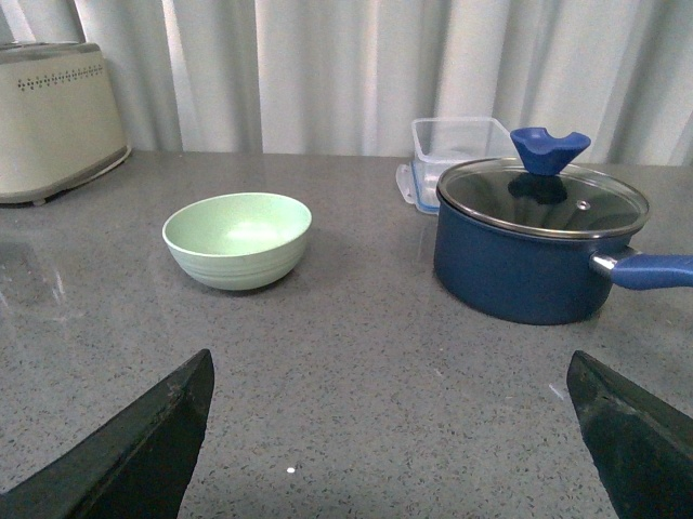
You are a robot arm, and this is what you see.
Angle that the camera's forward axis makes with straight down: 60°
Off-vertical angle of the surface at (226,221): 20°
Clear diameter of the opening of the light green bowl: 0.128 meters
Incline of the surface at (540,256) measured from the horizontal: 85°
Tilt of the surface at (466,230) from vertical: 7°
